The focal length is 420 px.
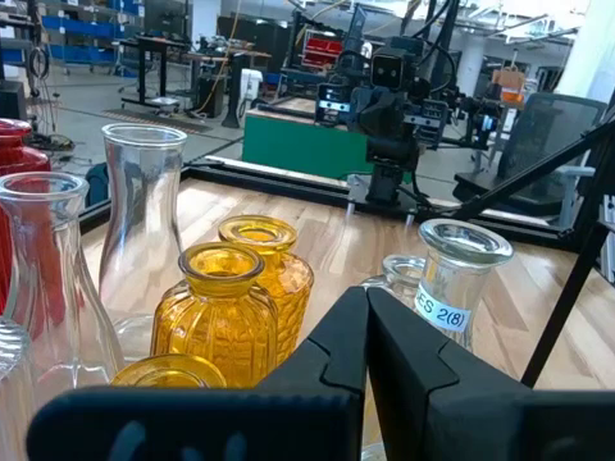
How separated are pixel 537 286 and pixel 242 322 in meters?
0.516

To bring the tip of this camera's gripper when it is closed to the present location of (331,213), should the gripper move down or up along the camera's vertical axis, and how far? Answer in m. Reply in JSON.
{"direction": "up", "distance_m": 0.050}

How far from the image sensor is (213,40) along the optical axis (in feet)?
15.634

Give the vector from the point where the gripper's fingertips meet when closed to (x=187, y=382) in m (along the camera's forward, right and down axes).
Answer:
(0.034, -0.057, 0.032)

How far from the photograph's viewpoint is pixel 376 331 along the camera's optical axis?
0.276 feet

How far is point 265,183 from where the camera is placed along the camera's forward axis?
78.4cm

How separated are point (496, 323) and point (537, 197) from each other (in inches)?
83.57

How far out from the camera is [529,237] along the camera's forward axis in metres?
0.726

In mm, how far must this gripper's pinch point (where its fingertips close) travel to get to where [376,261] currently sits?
466

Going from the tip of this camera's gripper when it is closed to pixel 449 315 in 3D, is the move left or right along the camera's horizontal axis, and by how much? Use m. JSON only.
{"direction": "right", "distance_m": 0.036}

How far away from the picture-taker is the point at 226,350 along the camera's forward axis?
0.588 ft

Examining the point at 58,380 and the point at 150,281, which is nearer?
the point at 58,380

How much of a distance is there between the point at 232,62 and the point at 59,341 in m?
5.101

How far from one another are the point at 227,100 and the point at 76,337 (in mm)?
5600

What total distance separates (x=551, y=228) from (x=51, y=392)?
807 mm

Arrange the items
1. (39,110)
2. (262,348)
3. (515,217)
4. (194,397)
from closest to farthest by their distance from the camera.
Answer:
(194,397), (262,348), (515,217), (39,110)

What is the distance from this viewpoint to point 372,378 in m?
0.089

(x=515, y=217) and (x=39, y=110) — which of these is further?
(x=39, y=110)

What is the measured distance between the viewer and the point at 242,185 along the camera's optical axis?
78.9cm

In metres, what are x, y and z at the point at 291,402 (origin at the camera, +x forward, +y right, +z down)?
(0.034, -0.001, 0.014)

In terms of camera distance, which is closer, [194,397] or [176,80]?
[194,397]

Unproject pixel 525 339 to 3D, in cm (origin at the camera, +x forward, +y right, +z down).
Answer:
(43.3, 23.7, 11.9)

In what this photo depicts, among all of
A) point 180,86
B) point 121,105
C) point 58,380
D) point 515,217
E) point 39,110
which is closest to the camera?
point 58,380

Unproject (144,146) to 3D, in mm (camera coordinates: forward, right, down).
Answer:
(234, -90, -46)

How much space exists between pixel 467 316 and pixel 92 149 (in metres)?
4.124

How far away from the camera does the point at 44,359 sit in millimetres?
203

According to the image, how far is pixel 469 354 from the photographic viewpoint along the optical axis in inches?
2.67
